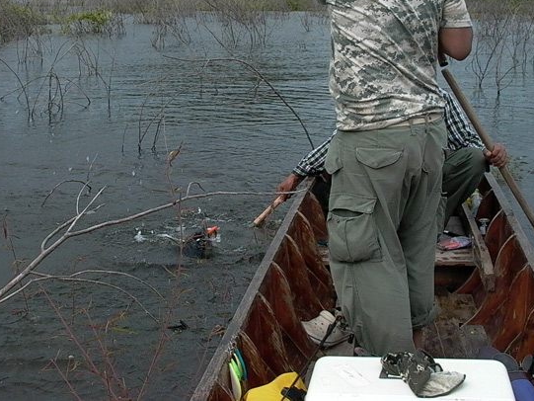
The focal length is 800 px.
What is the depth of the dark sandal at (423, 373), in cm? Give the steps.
Edge pixels: (386, 354), (453, 391)
Actual size ≈ 24.2 cm
Size in the image = √((453 − 386)² + (391 − 354)²) = 77 px
Distance from the camera = focal length × actual size / size in the image = 800 × 24.2 / 77 = 251.4 cm
